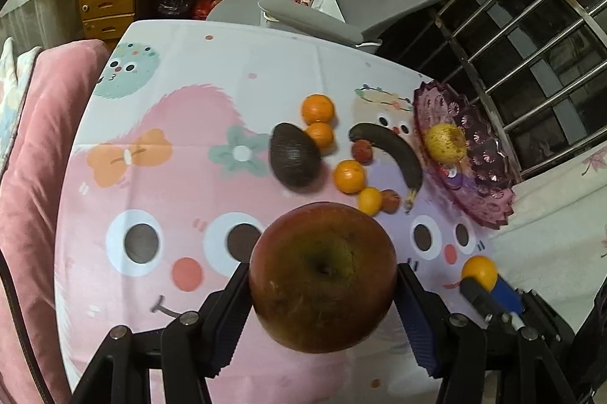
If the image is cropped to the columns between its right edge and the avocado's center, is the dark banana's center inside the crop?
Yes

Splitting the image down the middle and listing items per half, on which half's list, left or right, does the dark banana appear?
Right

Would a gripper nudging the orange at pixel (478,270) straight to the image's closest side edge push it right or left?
Right

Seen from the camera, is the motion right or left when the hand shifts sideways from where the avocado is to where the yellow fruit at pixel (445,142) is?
Right

